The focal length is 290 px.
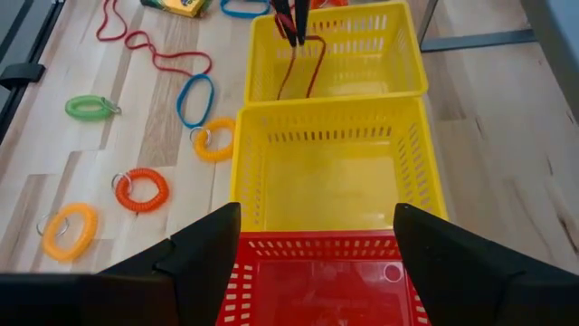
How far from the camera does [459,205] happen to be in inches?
9.97

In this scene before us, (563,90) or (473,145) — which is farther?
(473,145)

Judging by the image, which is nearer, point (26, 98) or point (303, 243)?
point (303, 243)

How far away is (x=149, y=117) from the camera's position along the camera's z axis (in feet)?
1.112

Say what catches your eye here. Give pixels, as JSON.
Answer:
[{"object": "red rubber band", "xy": [315, 77]}]

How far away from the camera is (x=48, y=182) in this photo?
32.1cm

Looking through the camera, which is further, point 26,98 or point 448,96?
point 26,98

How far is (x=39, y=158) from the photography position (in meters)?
0.336

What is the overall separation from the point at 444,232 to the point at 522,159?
24.8 centimetres

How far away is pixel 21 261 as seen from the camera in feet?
0.941

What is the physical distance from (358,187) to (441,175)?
0.075 metres

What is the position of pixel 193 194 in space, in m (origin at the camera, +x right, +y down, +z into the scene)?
(-0.095, 0.030, 0.291)

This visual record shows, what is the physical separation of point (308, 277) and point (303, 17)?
203 mm

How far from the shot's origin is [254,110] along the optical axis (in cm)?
25.4

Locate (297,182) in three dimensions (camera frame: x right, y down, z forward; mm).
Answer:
(7, 17, 280)

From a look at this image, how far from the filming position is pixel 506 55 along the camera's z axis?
0.308 meters

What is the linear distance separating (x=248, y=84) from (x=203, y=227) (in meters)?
0.199

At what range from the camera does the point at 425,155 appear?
0.220m
